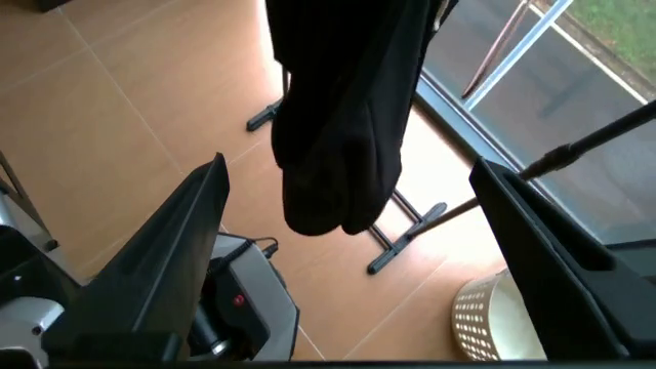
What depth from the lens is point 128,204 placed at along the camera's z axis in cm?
121.1

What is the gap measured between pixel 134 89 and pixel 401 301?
134.0 centimetres

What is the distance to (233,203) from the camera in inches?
49.13

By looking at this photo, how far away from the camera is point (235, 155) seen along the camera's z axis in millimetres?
1300

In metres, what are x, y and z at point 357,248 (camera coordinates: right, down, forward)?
(0.115, 0.232, 1.230)

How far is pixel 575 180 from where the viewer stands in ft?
3.764

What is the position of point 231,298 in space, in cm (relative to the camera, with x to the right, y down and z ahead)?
(-26.4, 31.4, 92.1)

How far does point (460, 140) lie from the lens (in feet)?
4.495

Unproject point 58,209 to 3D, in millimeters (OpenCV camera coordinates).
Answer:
(-965, 85, 1185)

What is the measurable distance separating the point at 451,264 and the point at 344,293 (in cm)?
41.5

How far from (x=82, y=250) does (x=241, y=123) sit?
72.6 centimetres

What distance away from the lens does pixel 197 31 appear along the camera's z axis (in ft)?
4.778

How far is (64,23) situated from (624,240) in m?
2.370

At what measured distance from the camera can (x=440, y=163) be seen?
135.9cm

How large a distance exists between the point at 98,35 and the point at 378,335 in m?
1.668

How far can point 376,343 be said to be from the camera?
1.141 metres

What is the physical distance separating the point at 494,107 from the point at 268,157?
88.7 cm

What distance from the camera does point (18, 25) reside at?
139.5cm
